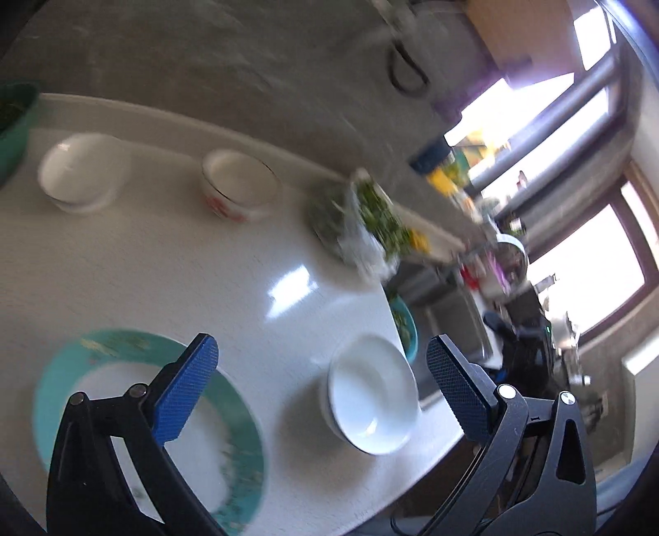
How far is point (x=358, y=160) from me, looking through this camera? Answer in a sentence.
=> Point (x=358, y=160) has a depth from the camera of 510 millimetres.
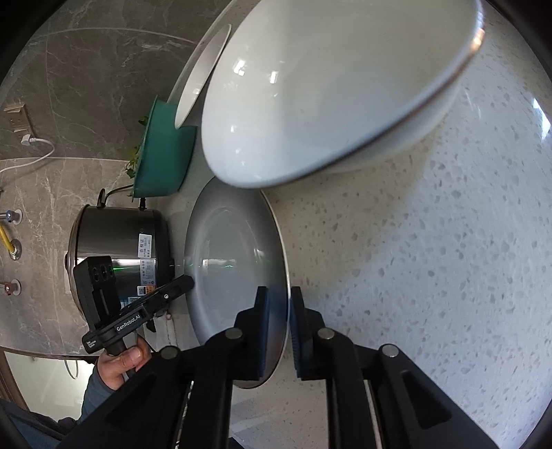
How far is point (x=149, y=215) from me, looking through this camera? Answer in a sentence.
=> Point (x=149, y=215) has a depth from the camera of 360 millimetres.
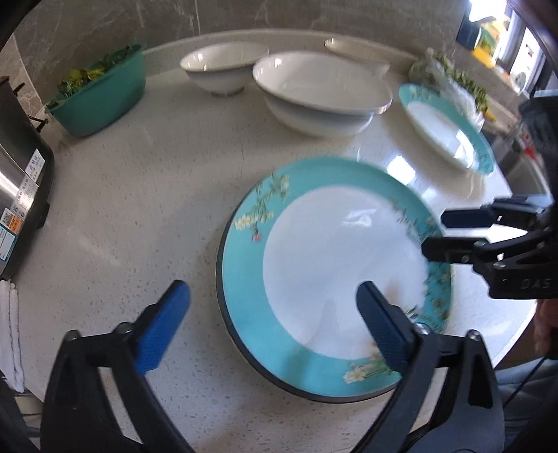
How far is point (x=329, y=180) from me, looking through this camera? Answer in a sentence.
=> Point (x=329, y=180) has a depth from the camera of 191 millimetres.
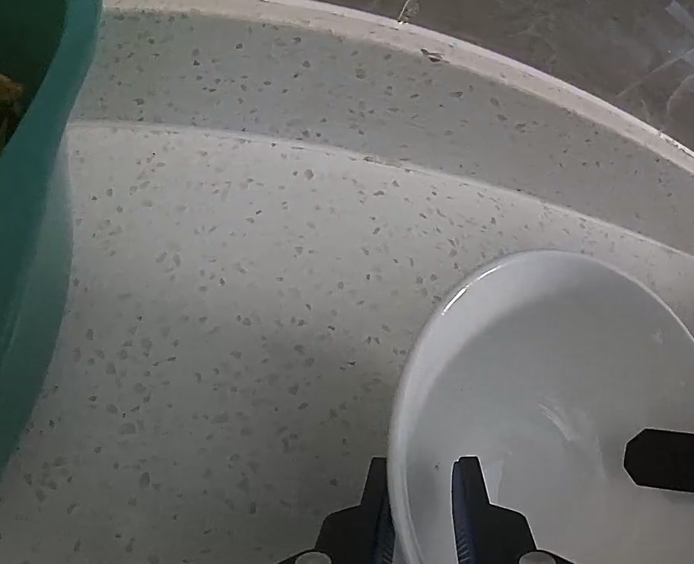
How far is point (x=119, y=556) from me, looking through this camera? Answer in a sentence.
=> Point (x=119, y=556) has a depth from the camera of 98 millimetres.
